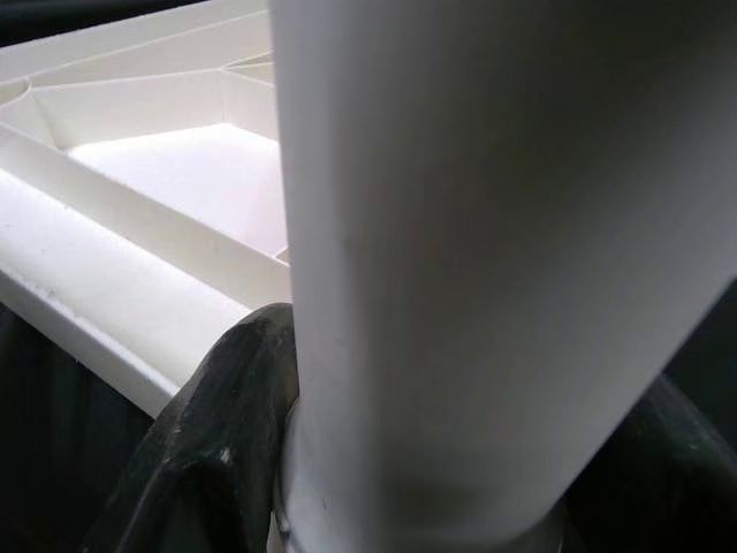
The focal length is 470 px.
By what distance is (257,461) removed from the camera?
0.205ft

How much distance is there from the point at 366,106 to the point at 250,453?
0.148ft

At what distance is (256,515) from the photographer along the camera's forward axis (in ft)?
0.202

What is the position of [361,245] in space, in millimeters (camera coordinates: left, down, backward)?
(1, -3, -53)

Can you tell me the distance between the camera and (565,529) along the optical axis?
0.209ft

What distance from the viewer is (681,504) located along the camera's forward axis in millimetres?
56

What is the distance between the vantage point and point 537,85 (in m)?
0.042

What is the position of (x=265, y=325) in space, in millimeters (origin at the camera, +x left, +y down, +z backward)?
(16, 9, -73)

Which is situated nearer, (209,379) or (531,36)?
(531,36)

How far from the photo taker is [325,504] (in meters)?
0.063

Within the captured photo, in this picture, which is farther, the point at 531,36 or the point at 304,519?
the point at 304,519

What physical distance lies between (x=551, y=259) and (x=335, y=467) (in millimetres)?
37

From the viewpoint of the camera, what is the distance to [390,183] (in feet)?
0.158

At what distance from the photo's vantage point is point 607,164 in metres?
0.045

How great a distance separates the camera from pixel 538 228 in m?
0.048

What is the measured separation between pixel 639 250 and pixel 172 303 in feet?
0.459

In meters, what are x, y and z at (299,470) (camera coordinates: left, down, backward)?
(0.010, 0.029, -0.067)

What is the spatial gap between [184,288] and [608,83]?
146mm

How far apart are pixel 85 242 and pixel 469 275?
173 millimetres

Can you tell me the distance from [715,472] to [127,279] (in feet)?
0.545

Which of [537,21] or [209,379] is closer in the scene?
[537,21]
